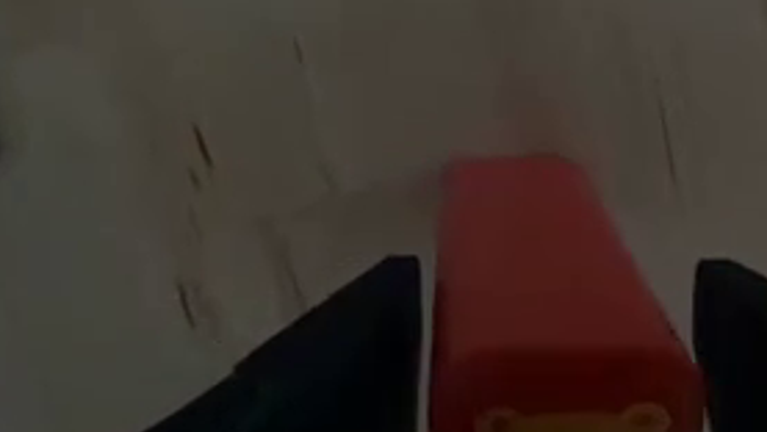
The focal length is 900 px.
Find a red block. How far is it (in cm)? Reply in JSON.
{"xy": [566, 394], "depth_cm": 8.0}
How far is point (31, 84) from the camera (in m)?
0.151
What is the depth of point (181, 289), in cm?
16.0
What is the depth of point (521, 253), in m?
0.106
